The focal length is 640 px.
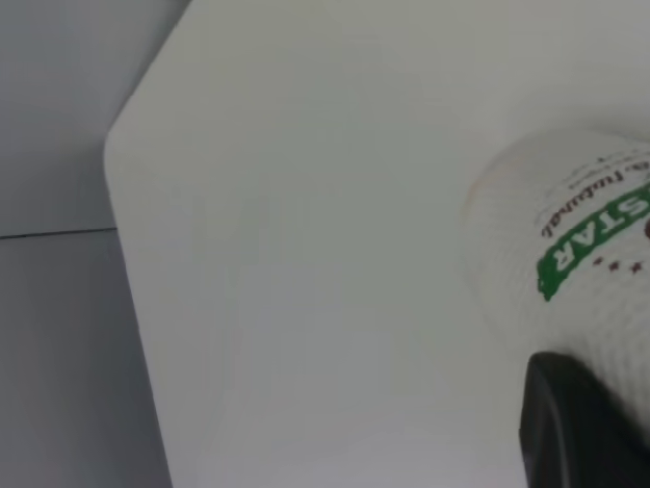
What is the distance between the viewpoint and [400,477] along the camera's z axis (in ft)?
1.015

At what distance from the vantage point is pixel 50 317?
2.132 feet

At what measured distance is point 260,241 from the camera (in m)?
0.385

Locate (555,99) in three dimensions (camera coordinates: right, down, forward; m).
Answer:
(0.081, -0.051, 0.225)

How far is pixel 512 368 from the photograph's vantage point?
252mm

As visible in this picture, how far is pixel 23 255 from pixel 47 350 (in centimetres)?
9.8

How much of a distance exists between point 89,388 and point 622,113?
1.941 feet

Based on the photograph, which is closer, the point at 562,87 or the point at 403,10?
the point at 562,87

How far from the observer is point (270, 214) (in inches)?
14.68

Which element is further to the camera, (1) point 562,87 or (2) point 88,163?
(2) point 88,163

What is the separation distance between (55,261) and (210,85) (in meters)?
0.347

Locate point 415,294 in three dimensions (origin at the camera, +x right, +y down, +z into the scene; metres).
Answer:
(0.041, 0.023, 0.288)

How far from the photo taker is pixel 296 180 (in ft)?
1.145

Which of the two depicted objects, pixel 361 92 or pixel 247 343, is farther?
pixel 247 343

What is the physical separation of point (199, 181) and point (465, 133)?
0.755 feet

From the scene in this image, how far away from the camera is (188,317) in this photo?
1.552 feet

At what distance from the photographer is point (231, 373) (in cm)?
43.1

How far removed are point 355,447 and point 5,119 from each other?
44.5 cm

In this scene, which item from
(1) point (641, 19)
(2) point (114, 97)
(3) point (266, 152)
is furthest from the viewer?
(2) point (114, 97)

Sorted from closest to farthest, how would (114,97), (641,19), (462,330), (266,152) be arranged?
(641,19)
(462,330)
(266,152)
(114,97)

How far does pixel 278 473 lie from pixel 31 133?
0.401m

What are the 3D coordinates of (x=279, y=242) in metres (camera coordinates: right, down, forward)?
(-0.027, -0.001, 0.369)

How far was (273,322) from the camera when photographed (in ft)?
1.258
